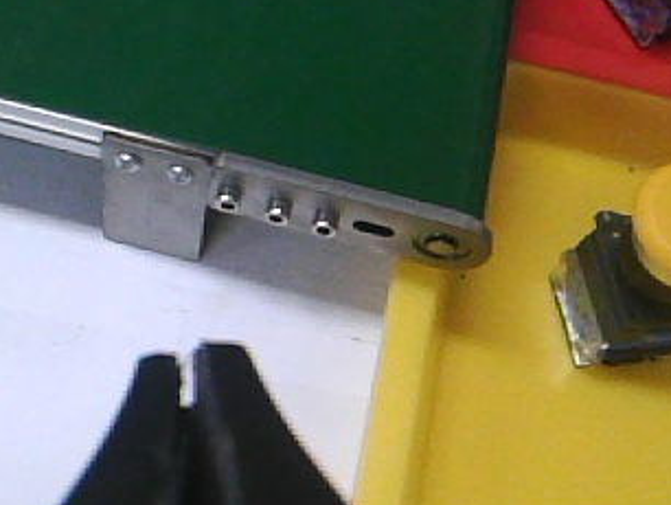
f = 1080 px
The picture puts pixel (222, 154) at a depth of 30 cm.
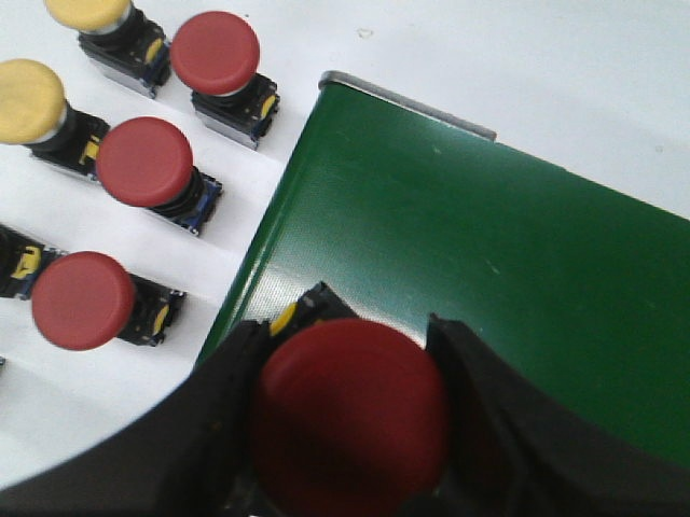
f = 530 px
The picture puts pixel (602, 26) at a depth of 32 cm.
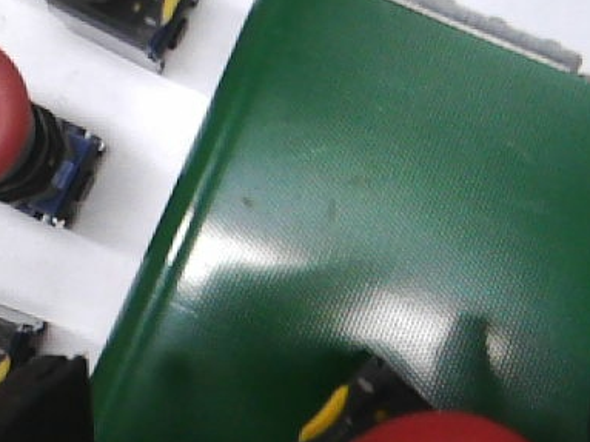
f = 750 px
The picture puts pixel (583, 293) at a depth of 17 cm.
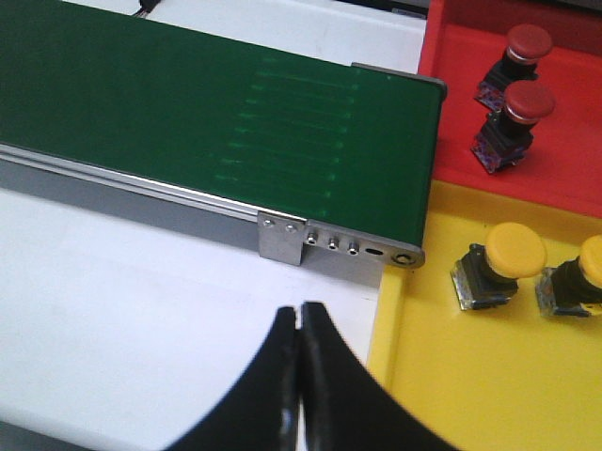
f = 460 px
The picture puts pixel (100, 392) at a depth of 31 cm.
